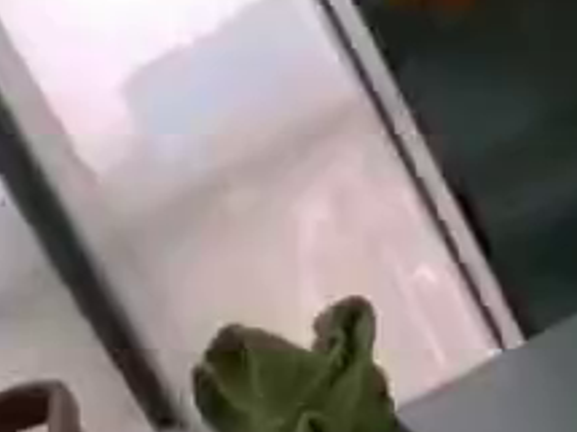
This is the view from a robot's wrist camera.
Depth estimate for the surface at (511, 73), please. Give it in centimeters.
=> 149.8 centimeters
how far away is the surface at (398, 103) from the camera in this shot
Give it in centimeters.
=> 106.7 centimeters
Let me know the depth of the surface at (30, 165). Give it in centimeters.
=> 178.4 centimeters
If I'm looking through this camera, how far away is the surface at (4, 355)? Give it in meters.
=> 1.877 meters
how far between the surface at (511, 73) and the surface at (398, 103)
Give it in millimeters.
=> 505 millimeters
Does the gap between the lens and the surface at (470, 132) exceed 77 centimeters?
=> yep
